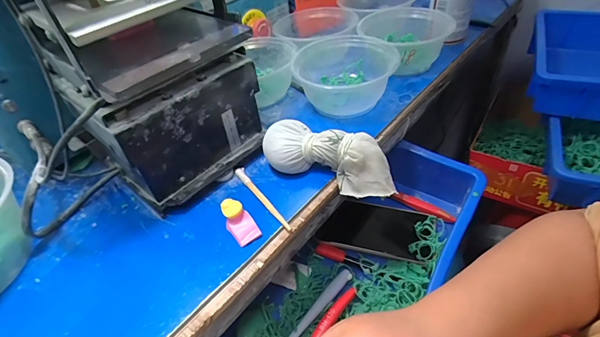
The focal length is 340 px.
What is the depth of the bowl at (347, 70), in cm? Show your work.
Opposite edges: (291, 65), (398, 65)
Physical size ≈ 14.7 cm
Size in the image = 398 − 291 = 107 px
Depth = focal length × physical size ÷ size in the image = 340 × 14.7 ÷ 107 = 46.7 cm
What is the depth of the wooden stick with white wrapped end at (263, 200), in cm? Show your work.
Opposite edges: (237, 168), (288, 231)
Physical size ≈ 8.5 cm
Size in the image = √((288 − 237)² + (231 − 168)²) = 81 px
Depth = focal length × physical size ÷ size in the image = 340 × 8.5 ÷ 81 = 35.7 cm
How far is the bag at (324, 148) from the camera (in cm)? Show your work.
Opposite edges: (262, 146), (390, 170)
Physical size ≈ 13.8 cm
Size in the image = √((390 − 262)² + (170 − 146)²) = 130 px
Depth = focal length × physical size ÷ size in the image = 340 × 13.8 ÷ 130 = 36.1 cm
